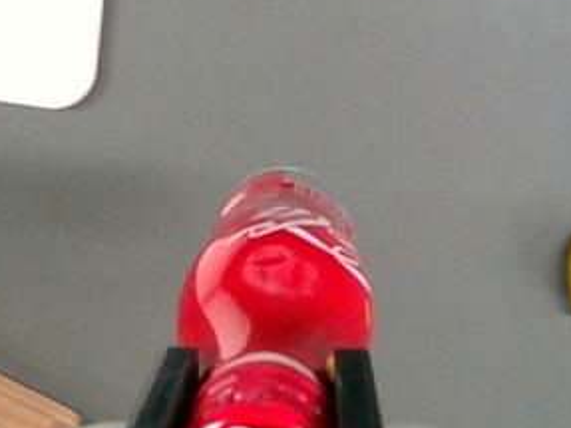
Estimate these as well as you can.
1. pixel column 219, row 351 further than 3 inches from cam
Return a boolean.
true
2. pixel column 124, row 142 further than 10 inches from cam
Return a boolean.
true
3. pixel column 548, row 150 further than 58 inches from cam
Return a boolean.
false
